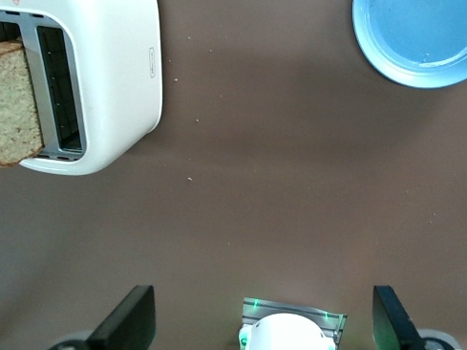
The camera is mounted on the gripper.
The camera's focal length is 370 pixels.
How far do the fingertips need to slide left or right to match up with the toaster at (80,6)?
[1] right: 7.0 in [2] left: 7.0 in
[2]
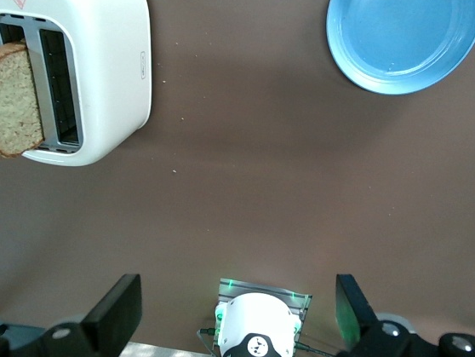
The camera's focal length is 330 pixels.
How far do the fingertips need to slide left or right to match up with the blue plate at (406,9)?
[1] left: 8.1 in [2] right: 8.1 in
[2]
